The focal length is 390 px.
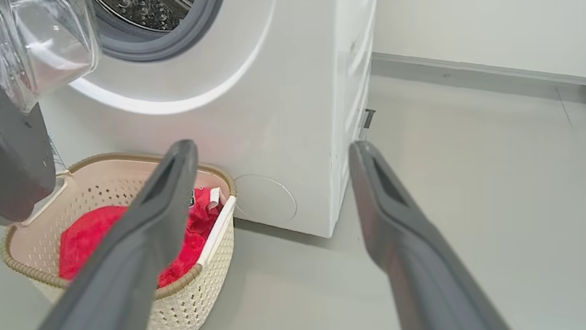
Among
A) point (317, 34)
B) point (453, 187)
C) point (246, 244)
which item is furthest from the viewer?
point (453, 187)

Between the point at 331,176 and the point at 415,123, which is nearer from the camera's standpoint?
the point at 331,176

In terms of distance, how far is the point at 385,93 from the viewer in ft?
3.389

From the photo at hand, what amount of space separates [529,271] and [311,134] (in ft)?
1.310

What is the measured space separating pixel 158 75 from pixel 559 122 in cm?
88.6

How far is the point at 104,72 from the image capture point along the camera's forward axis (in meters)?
0.551

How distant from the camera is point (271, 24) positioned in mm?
425

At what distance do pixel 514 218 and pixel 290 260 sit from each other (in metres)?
0.393

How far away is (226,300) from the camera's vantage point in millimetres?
572

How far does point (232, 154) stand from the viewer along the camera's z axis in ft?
1.850

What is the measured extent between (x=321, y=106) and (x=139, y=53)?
0.262m

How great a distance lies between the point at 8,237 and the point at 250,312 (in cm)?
33.4

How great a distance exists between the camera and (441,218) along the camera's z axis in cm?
69.7

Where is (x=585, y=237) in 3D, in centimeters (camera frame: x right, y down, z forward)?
(47.1, 11.7, 66.3)

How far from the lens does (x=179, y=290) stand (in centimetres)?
43.8

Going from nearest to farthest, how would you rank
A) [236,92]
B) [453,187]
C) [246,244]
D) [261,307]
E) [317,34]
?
[317,34] → [236,92] → [261,307] → [246,244] → [453,187]

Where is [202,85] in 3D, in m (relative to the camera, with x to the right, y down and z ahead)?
(-0.125, -0.111, 0.521)

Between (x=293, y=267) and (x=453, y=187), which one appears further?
(x=453, y=187)

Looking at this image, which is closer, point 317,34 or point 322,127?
point 317,34

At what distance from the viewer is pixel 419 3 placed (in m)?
0.904

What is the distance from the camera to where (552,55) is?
0.899 m

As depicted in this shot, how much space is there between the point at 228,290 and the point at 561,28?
86.8cm

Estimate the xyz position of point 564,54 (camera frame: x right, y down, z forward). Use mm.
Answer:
(600, -247, 889)
